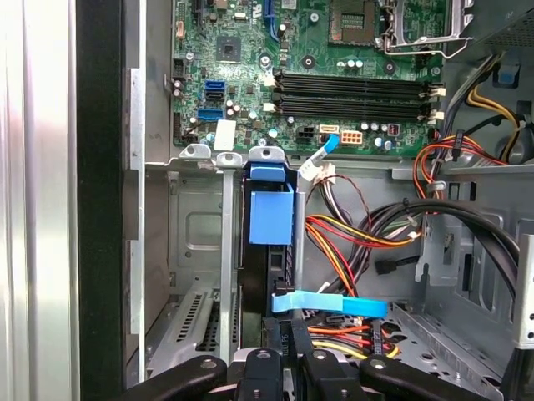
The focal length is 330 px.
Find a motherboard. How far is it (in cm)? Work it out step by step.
Location: (286, 74)
Endpoints: (173, 75), (440, 79)
Span in pixels = √((440 − 173)² + (79 − 75)²) = 267 px
Physical span ≈ 24.2 cm
Depth = focal length × physical span / span in pixels = 330 × 24.2 / 267 = 29.9 cm
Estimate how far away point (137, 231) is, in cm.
15.2
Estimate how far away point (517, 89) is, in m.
0.32
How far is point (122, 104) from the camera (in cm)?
14.0
